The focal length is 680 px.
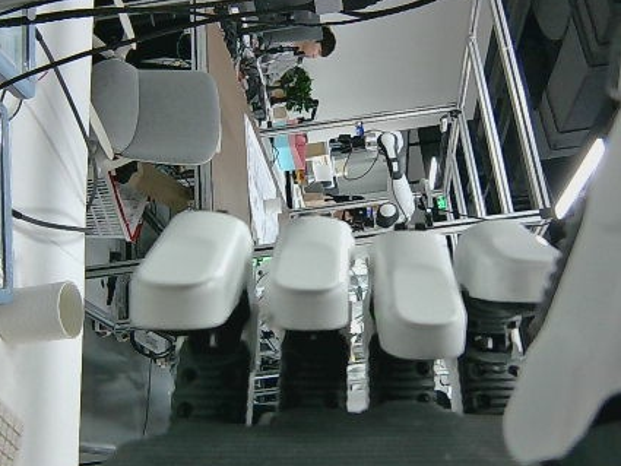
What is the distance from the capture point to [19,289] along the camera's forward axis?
3.221ft

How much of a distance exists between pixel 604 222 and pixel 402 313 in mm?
53

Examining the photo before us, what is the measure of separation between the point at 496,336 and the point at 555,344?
0.223 ft

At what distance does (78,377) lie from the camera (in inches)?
47.11

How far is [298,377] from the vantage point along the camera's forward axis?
178 mm

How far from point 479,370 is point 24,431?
3.166ft

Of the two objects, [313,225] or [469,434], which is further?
[313,225]

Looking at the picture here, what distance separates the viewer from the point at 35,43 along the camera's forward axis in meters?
1.054

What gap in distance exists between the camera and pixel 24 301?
3.149 feet

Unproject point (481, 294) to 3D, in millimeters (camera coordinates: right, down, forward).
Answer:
(48, 17, 190)

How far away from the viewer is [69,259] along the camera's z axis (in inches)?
47.51

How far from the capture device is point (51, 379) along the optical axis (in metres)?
1.104

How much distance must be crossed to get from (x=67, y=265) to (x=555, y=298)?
46.11 inches

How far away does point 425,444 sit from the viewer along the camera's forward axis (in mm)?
141

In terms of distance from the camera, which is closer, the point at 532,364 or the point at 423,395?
the point at 532,364

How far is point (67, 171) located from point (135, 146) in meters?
0.724

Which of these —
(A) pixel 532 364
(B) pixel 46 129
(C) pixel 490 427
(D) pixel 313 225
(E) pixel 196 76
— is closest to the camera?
(A) pixel 532 364

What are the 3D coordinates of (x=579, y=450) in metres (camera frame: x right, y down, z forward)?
(0.056, 0.045, 0.140)

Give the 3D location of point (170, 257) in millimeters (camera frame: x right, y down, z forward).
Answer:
(-28, 5, 136)

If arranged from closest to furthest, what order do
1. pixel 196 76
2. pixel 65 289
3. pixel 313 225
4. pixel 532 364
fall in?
pixel 532 364 → pixel 313 225 → pixel 65 289 → pixel 196 76

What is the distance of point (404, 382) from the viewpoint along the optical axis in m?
0.177

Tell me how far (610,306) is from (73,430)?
1.168 metres

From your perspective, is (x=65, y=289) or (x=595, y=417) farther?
(x=65, y=289)
